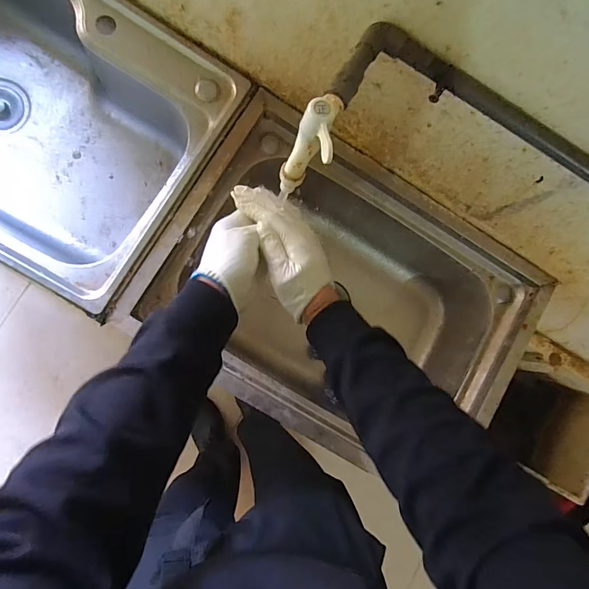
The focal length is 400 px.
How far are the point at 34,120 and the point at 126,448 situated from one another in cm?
75.2

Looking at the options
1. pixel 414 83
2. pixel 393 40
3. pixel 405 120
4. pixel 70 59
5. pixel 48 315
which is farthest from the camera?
pixel 48 315

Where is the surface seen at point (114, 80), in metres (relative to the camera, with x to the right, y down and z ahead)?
(-0.338, -0.402, 0.749)

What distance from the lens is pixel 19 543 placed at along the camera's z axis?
24.5 cm

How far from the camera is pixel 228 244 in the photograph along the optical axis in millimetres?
426

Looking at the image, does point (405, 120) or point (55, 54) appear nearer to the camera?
point (405, 120)

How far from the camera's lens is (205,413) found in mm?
1253

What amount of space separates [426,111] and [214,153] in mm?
322

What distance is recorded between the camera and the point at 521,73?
39.5cm

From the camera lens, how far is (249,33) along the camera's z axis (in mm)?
553

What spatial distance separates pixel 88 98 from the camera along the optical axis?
780 millimetres

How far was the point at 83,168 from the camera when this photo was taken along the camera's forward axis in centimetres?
77.7

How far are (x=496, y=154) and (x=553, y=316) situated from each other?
52.5 cm

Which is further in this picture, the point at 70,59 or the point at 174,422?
the point at 70,59

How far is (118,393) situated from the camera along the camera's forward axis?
1.094 feet

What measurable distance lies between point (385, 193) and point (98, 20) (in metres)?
0.536

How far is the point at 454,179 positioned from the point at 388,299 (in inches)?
12.39

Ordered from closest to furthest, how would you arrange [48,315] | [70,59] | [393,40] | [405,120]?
[393,40] < [405,120] < [70,59] < [48,315]

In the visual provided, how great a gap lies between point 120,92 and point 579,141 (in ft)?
2.496

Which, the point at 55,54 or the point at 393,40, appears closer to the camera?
the point at 393,40

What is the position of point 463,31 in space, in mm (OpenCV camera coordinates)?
(165, -256, 389)

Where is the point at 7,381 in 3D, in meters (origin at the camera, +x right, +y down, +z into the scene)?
(-0.933, 0.281, 1.297)

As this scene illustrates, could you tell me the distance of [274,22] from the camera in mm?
511
